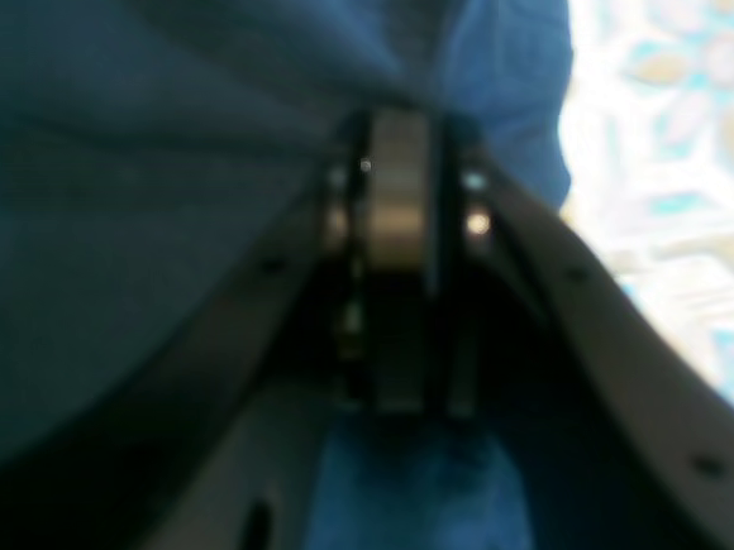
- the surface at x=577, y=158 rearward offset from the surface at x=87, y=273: 4cm.
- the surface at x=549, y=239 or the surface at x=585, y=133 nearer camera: The surface at x=549, y=239.
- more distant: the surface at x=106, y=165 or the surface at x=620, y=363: The surface at x=106, y=165.
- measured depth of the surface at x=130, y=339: 15cm.
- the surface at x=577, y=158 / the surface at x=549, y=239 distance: 10cm.
